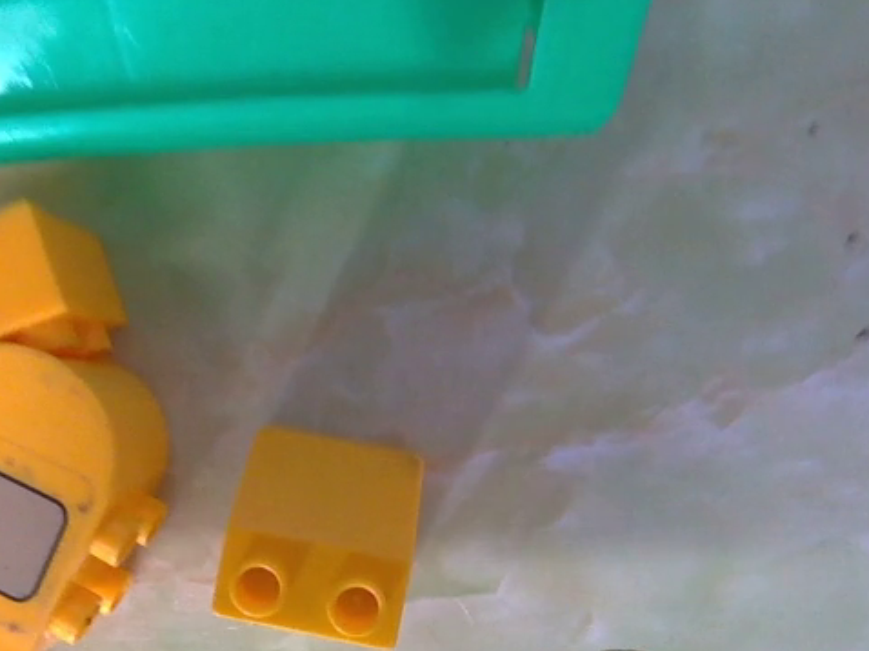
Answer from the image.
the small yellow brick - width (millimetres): 33
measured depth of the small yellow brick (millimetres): 125
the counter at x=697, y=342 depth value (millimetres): 140
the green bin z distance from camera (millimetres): 104
